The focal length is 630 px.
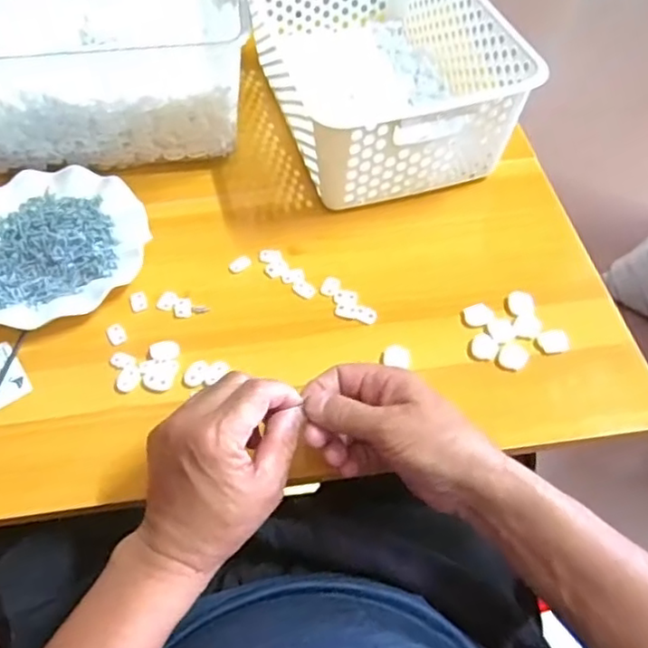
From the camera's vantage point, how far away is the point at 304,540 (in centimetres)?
46.2

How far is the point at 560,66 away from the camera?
1829mm

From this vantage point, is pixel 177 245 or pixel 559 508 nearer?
pixel 559 508

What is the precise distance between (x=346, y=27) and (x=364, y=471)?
0.546 m

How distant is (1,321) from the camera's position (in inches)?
19.78

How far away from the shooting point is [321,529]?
0.473m

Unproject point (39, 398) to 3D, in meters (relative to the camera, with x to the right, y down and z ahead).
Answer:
(-0.226, 0.059, 0.480)

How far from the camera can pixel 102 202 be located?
580mm

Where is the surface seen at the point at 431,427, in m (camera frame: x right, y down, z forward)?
(0.065, 0.063, 0.386)

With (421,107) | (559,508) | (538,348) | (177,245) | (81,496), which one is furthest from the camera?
(421,107)

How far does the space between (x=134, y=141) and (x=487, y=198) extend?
343 mm

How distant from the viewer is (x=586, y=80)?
177.1 cm

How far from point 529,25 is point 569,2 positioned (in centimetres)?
11.4

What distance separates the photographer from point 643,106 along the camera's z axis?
5.336 feet

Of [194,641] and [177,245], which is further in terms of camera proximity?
[177,245]

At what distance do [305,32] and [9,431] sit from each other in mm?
546

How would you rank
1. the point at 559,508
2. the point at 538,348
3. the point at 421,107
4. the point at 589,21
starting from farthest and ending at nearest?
the point at 589,21, the point at 421,107, the point at 538,348, the point at 559,508

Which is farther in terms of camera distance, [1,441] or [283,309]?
[283,309]

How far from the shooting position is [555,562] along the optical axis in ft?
1.203

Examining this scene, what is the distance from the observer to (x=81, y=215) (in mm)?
567

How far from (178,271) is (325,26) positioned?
1.226 feet

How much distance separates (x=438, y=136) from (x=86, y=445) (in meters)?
0.382

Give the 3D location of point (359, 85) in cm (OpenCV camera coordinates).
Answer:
(3.7, -25.3, 67.5)
